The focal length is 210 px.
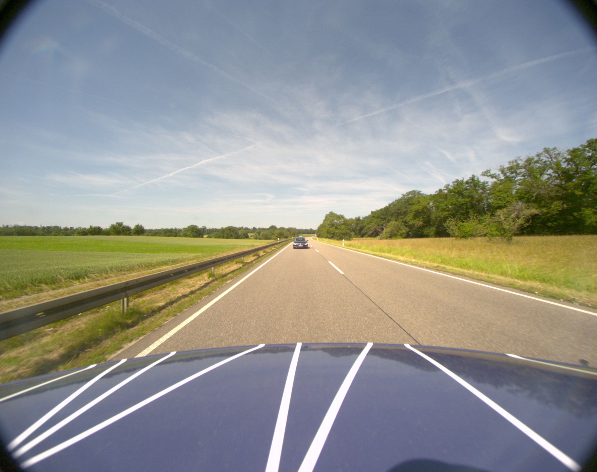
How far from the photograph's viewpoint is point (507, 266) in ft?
29.7

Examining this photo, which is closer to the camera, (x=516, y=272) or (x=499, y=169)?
(x=516, y=272)

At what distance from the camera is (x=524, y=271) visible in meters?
8.61

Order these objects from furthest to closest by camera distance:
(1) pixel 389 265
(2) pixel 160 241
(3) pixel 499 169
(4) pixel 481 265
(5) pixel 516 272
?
(2) pixel 160 241 > (3) pixel 499 169 > (1) pixel 389 265 > (4) pixel 481 265 > (5) pixel 516 272

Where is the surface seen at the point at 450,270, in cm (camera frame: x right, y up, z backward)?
(713, -150, -992)

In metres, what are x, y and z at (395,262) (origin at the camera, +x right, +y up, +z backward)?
(5.75, -1.47, -12.61)

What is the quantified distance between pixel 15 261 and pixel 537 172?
83.6 m

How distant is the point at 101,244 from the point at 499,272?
81.7 metres

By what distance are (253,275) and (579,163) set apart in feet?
191

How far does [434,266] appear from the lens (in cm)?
1068

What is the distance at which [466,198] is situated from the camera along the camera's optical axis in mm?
60413

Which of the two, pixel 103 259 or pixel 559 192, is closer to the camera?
pixel 103 259

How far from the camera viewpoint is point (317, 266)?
36.8 feet

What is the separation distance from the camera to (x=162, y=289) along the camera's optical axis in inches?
193

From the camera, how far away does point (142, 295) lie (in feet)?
14.1

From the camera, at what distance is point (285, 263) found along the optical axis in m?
12.9

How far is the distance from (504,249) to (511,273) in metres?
7.51

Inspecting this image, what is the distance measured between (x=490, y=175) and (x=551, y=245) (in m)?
65.3

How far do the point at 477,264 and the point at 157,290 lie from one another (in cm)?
1273

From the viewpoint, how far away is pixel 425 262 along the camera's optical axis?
13.3 meters

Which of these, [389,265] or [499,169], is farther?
[499,169]

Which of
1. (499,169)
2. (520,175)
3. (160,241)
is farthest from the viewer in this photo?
(160,241)

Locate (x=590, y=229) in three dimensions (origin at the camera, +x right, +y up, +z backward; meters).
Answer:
(51.89, 1.51, -37.43)
